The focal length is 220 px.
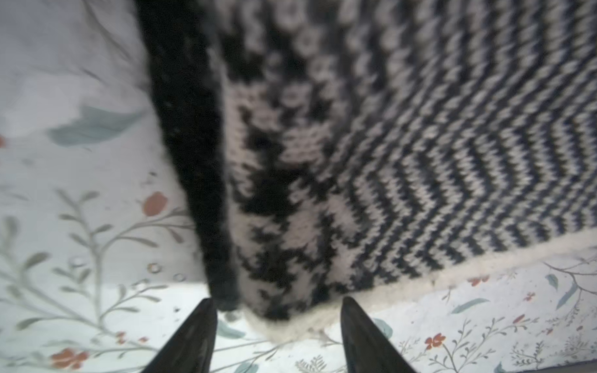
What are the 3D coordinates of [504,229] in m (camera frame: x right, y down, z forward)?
(0.103, 0.020, 0.118)

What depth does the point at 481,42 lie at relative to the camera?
0.244 ft

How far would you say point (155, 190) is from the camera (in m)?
0.079

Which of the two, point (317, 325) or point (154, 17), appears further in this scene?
point (317, 325)

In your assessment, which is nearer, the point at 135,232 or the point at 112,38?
the point at 112,38

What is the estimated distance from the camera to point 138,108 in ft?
0.223

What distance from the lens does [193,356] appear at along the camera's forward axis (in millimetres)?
69

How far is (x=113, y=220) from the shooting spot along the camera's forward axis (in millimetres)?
79

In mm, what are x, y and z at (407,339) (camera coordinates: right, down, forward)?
(77, 102, 161)

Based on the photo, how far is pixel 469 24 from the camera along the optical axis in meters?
0.072

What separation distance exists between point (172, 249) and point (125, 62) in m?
0.066

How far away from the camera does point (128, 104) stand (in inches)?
2.63

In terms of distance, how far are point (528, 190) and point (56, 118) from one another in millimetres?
188

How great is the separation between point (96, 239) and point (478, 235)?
17.4 cm

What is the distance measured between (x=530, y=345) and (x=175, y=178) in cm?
31.2

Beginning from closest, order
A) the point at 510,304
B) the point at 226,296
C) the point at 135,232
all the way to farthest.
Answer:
the point at 135,232
the point at 226,296
the point at 510,304

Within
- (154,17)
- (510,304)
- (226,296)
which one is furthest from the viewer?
(510,304)

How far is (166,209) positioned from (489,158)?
132mm

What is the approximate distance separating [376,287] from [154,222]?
11.5 cm

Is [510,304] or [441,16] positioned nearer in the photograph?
[441,16]

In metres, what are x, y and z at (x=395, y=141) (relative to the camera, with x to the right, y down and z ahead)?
(0.035, -0.016, 0.083)

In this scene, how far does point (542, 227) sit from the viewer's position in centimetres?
12.3

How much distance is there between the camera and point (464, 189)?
0.099 meters
